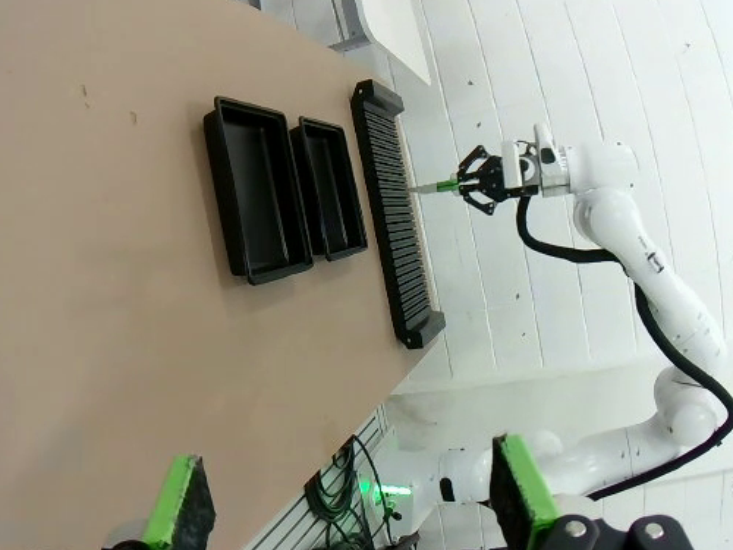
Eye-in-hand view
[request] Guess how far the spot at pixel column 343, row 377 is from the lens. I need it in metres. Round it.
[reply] Approximately 0.71 m.
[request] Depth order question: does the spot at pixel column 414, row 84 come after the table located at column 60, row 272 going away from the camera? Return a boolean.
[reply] True
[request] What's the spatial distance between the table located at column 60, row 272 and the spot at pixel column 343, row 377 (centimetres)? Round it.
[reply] Close to 44 cm.
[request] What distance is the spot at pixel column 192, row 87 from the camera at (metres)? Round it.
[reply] About 0.49 m from the camera.
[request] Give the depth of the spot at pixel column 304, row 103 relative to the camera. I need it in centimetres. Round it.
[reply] It's roughly 72 cm from the lens.
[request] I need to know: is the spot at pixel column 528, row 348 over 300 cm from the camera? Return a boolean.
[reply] False
